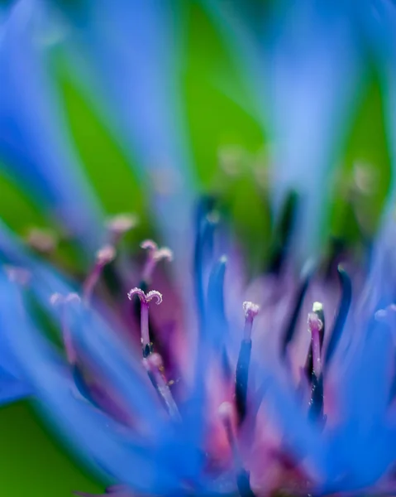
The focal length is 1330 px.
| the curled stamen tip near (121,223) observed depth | 127 millimeters |
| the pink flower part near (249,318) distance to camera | 104 millimeters |
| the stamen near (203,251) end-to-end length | 12 millimeters |
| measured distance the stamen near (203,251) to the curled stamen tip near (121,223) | 10 millimeters |
